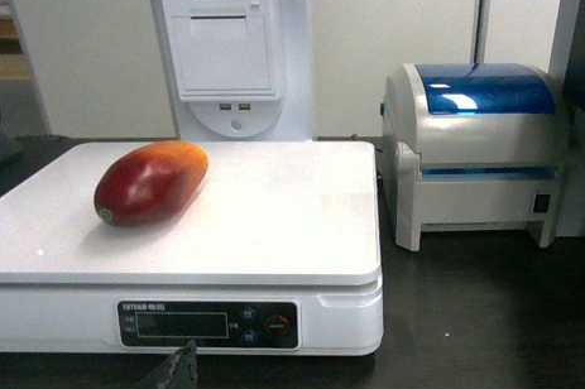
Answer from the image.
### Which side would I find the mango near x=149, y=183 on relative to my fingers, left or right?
Left.

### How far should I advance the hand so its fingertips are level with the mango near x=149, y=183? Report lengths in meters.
0.282 m.

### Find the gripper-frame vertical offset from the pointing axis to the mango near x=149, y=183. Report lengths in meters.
Down 0.084 m.

